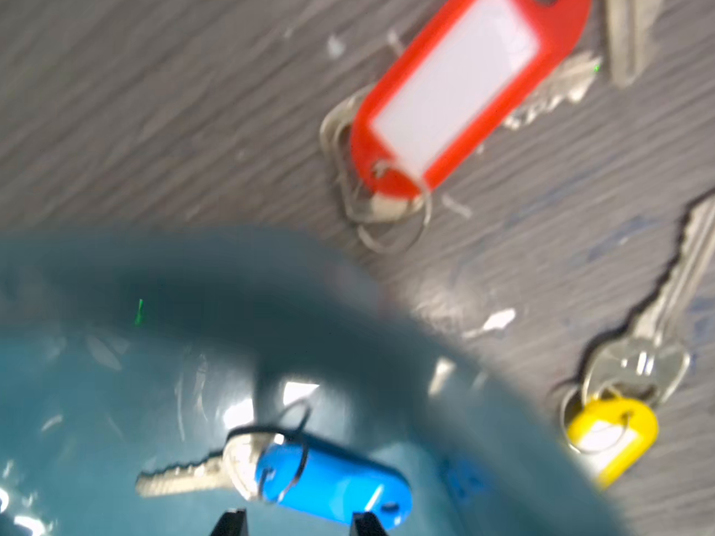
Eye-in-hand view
For the red-tagged key and the blue tag near [344, 486], the object farther from the fingertips of the gripper is the red-tagged key.
The red-tagged key is the target; the vertical direction the yellow tag near [613, 430] needs to travel in the image is up.
In the image, the sideways direction away from the yellow tag near [613, 430] for the gripper is left.
toward the yellow tag near [613, 430], the camera-relative depth direction for the red-tagged key: farther
